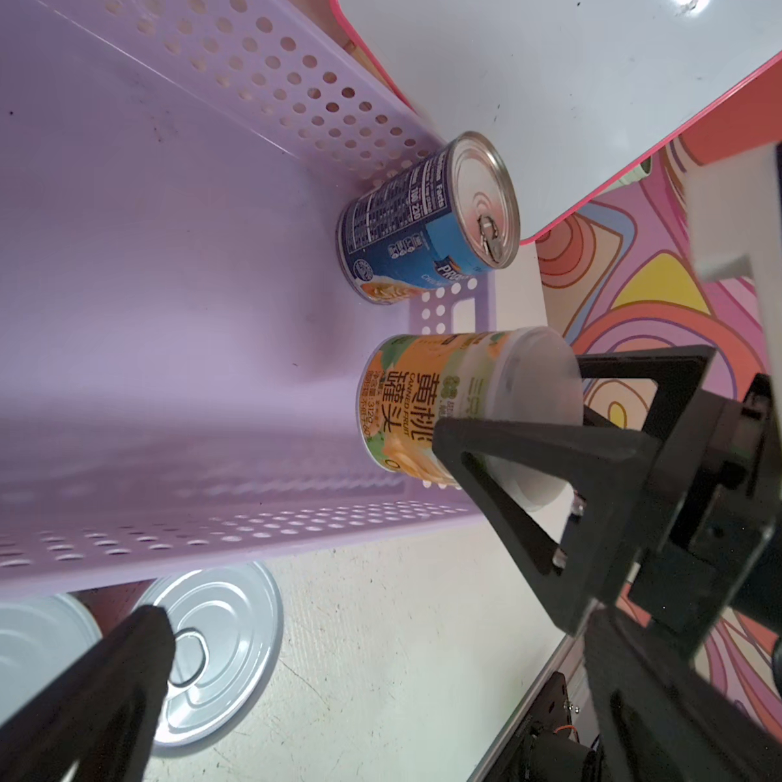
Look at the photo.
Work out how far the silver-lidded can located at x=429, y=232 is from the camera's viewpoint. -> 0.286 meters
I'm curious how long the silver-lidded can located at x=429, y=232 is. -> 0.132 meters
